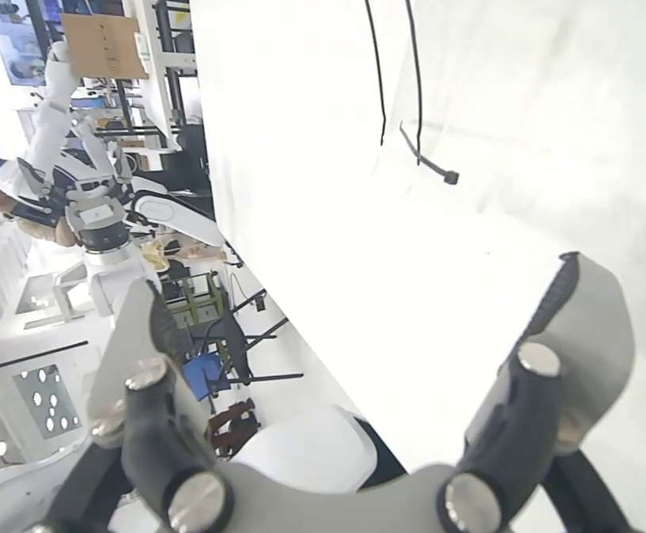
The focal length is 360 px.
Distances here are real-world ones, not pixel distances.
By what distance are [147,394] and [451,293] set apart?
0.163m

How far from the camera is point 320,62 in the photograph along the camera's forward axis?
285 millimetres

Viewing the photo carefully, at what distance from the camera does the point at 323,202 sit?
0.340m

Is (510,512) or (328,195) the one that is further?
(328,195)

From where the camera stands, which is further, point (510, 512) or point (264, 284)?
point (264, 284)

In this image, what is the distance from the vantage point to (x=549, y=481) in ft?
0.256

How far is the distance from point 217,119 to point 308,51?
354mm

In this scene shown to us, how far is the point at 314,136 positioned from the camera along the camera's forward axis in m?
0.327

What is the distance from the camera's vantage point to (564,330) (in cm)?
7.4

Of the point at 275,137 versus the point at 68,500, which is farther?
the point at 275,137

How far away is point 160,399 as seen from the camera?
8.1 cm

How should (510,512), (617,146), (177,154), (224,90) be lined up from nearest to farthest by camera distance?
(510,512), (617,146), (224,90), (177,154)

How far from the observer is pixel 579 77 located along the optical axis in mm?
117

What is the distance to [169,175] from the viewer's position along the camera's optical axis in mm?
2222

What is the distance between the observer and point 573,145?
124 millimetres

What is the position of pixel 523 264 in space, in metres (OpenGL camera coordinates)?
(0.093, 0.001, -0.153)

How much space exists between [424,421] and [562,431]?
18.9cm

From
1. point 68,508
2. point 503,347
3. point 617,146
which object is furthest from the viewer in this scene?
point 503,347

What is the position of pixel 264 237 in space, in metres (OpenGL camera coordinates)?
(-0.081, 0.043, -0.527)

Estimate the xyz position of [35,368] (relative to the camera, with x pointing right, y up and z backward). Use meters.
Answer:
(-3.202, -1.139, -4.476)

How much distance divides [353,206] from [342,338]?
138 mm

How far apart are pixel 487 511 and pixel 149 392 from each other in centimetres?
7.0

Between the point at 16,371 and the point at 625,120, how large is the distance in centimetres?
566.1
